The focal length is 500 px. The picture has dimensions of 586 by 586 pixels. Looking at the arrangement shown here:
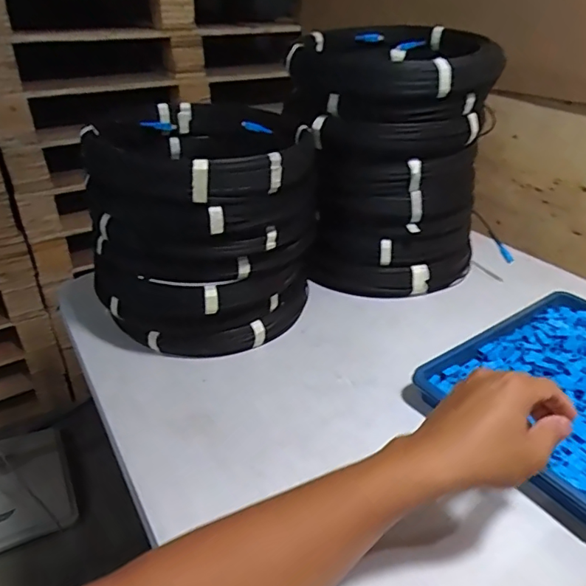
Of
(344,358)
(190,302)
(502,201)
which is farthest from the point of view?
(502,201)

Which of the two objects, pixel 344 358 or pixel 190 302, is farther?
pixel 344 358

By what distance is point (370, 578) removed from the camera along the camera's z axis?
15.65 inches

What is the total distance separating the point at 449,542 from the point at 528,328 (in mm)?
328

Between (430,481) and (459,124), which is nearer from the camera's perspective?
(430,481)

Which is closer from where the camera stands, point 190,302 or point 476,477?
point 476,477

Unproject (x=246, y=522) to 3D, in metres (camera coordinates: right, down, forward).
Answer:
(-0.032, 0.158, 0.341)

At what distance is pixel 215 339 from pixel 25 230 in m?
0.879

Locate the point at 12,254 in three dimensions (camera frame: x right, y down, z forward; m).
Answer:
(-0.718, -0.099, 1.272)

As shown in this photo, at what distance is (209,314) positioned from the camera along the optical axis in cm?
59.1

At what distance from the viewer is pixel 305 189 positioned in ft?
1.907

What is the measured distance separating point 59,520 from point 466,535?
1.115m

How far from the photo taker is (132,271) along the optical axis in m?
0.610

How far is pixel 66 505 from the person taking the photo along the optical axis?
1242 mm

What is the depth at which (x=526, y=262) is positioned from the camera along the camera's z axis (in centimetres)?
83.4

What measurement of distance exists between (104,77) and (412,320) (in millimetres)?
953

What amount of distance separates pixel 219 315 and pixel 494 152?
2.323ft

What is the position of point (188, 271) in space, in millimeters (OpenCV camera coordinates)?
(-120, -24, 570)

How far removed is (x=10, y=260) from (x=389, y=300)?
3.335ft

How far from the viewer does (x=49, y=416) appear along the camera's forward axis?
154.3cm

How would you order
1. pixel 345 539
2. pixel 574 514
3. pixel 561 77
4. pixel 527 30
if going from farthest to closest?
pixel 527 30 → pixel 561 77 → pixel 574 514 → pixel 345 539

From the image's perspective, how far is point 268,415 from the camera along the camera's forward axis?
21.82 inches

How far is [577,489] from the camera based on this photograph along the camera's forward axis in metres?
0.456
